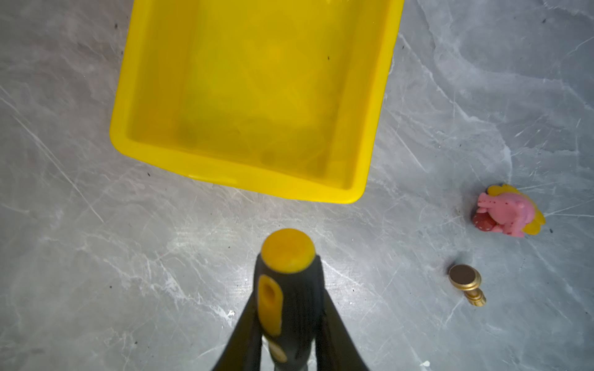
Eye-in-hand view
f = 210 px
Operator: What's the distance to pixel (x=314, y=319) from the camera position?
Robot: I'd estimate 68mm.
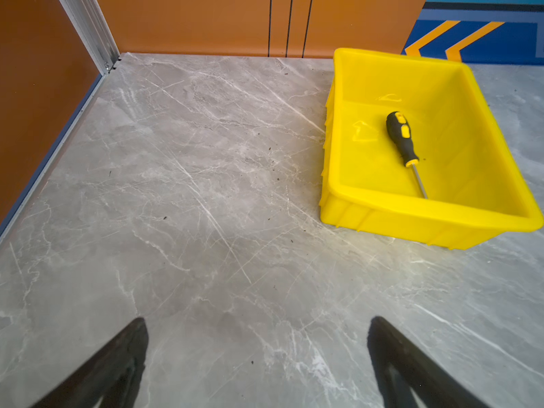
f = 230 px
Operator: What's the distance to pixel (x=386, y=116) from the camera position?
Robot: I'd estimate 370mm.
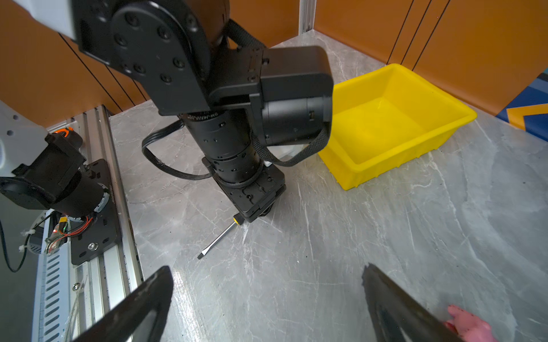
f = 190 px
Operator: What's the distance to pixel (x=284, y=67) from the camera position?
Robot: I'd estimate 130mm.
